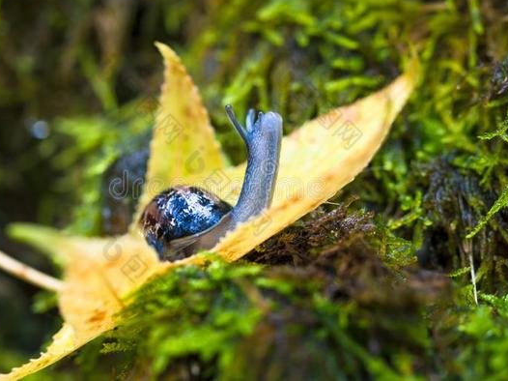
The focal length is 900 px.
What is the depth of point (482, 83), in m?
0.171
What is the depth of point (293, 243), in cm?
13.9
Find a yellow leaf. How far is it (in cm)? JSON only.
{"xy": [321, 161], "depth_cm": 15.1}
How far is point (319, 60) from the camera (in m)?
0.193
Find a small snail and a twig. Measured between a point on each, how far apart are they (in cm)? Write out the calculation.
Small snail: pixel (206, 210), depth ≈ 14.4 cm
Twig: pixel (472, 268), depth ≈ 14.9 cm
Gap across the image ≈ 4.5 cm
Depth gap = 14.9 - 14.4 = 0.5 cm
Total distance = √(gap across the image² + depth gap²) = √(4.5² + 0.5²) = 4.5 cm
